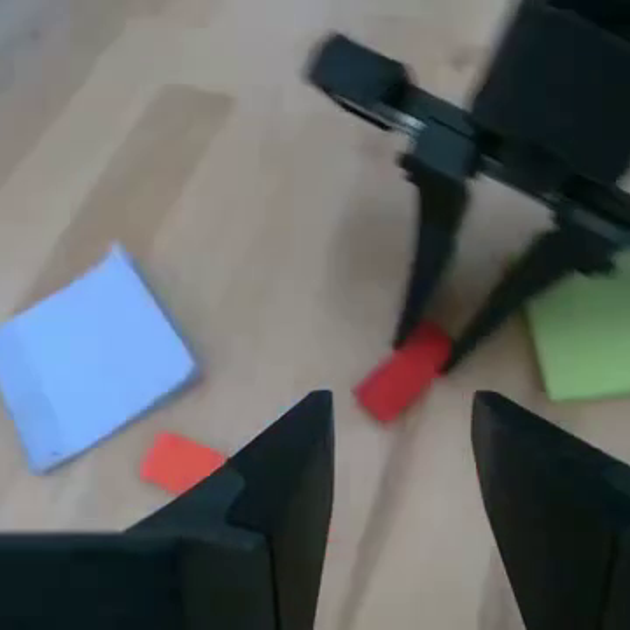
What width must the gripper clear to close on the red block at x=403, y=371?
around 0.8 inches

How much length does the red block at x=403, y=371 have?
around 1.9 inches

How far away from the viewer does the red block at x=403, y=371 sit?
around 9.3 inches

